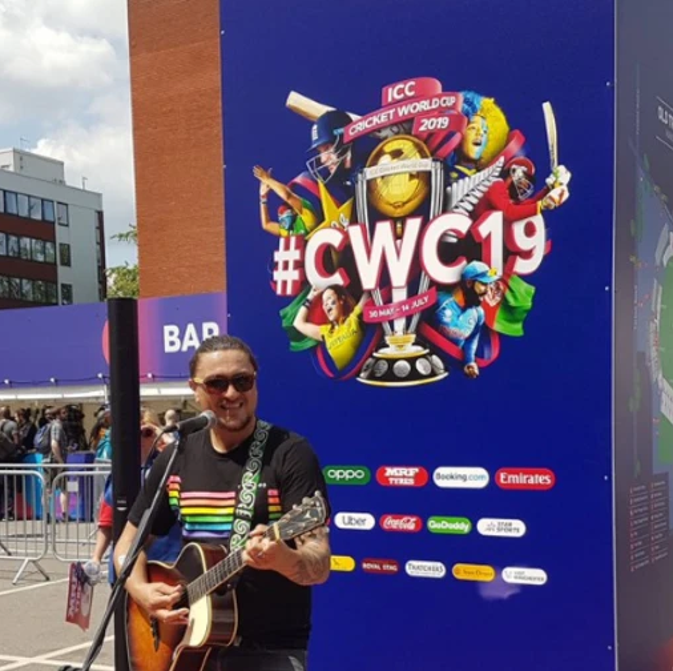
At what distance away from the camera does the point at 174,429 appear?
12.9ft

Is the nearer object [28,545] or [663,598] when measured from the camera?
[663,598]

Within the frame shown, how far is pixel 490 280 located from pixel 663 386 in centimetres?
100

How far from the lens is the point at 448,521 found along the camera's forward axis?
15.6 ft

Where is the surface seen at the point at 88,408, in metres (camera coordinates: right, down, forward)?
(-5.59, 1.63, 24.98)

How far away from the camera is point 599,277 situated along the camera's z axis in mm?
4439

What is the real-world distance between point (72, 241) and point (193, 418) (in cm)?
7519

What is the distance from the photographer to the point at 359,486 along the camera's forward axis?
16.4 feet

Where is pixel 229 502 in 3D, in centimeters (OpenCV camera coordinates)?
(-37, 58, 386)

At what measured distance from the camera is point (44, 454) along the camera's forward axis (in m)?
19.1

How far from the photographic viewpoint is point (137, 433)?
4448 millimetres

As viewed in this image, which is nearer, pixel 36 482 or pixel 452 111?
pixel 452 111

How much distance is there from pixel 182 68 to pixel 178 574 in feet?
121

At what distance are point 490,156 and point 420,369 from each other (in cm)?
96

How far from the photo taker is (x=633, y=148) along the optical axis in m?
4.55

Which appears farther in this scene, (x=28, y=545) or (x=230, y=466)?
(x=28, y=545)

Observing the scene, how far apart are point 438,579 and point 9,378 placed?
2040 centimetres

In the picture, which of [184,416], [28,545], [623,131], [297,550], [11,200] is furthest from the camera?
[11,200]

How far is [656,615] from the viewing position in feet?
15.9

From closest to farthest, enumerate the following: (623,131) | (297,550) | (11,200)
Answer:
(297,550), (623,131), (11,200)

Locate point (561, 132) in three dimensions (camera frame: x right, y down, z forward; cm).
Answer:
(91, -82, 449)

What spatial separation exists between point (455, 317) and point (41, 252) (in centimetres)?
7246

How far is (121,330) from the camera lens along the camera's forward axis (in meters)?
4.43
